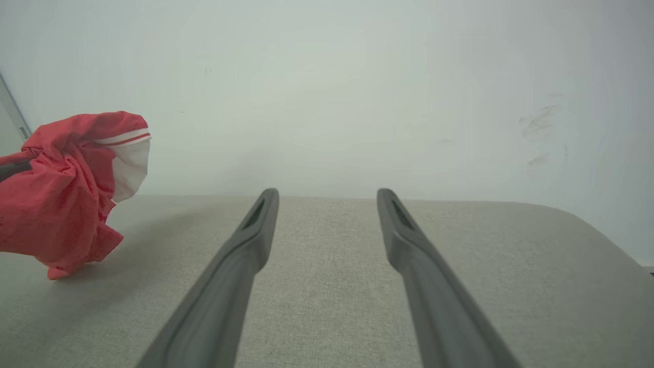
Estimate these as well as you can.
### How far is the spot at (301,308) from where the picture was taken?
I'd say 26.9 centimeters.

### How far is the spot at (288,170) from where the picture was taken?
I'd say 66.5 centimeters.

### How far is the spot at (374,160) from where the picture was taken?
I'd say 61.7 centimeters.

